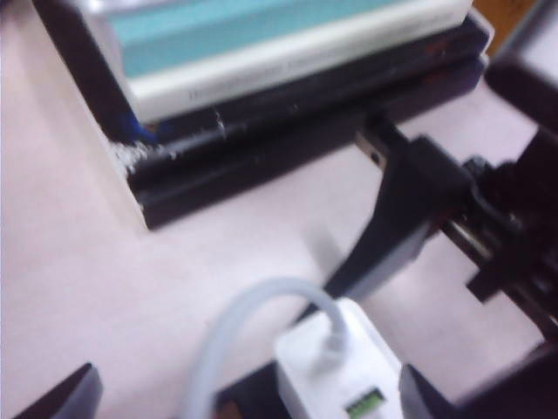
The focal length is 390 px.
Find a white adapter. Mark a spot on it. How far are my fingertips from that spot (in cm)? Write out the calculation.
Where the fingertips would meet: at (247, 369), depth ≈ 9.5 cm
White adapter: at (324, 383), depth ≈ 12.2 cm
Forward = object depth - fingertip depth = 12.2 - 9.5 = 2.7 cm
Right of the fingertips ≈ 2.1 cm
Down from the fingertips ≈ 1.5 cm
Distance = sqrt(forward^2 + right^2 + down^2) = sqrt(2.7^2 + 2.1^2 + 1.5^2) = 3.7 cm
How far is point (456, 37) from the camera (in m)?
0.293
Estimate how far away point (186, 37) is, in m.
0.193
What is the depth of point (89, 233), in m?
0.230
